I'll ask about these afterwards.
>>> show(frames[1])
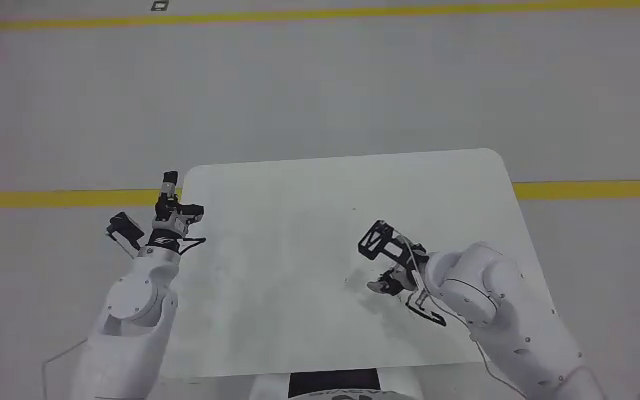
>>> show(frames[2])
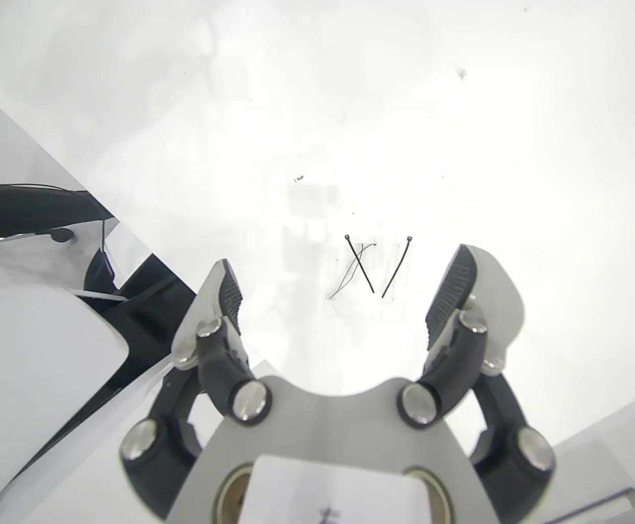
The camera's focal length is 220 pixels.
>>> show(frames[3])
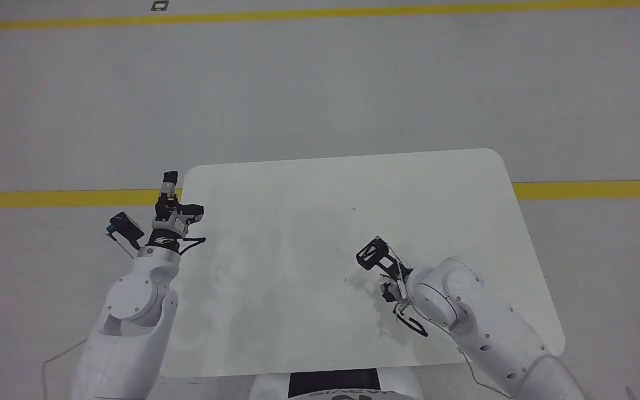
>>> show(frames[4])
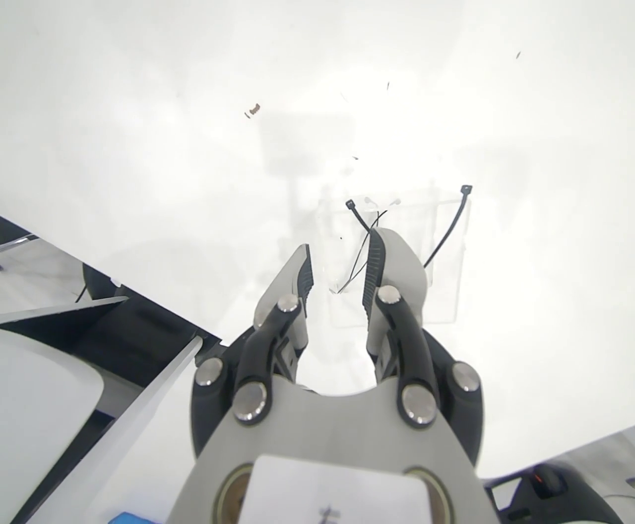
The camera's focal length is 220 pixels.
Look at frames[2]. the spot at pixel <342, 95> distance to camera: 0.25 meters
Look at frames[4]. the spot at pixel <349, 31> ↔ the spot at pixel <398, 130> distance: 0.06 meters
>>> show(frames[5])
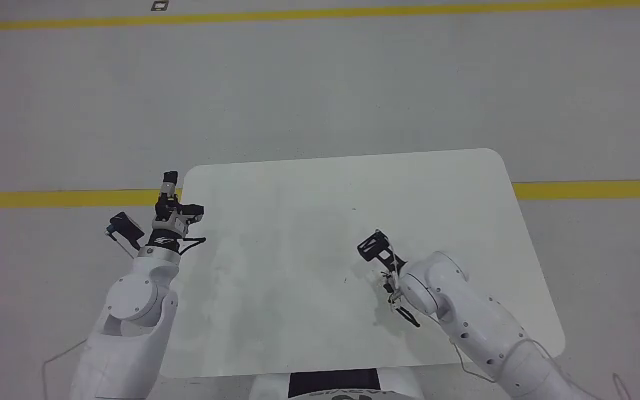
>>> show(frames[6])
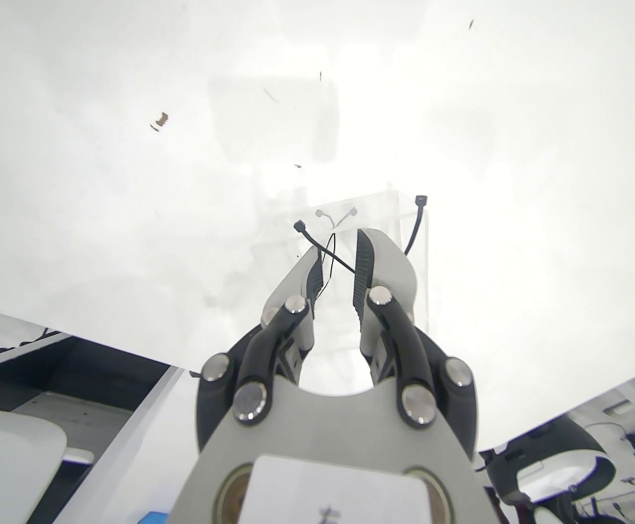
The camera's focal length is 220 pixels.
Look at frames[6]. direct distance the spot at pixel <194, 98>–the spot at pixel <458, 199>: 0.17 meters
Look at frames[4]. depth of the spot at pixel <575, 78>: 0.14 meters
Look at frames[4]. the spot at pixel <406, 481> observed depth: 0.04 meters
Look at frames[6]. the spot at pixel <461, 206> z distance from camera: 0.15 meters
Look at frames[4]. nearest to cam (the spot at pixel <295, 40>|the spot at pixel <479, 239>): the spot at pixel <295, 40>
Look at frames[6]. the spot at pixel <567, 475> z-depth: 1.30 meters
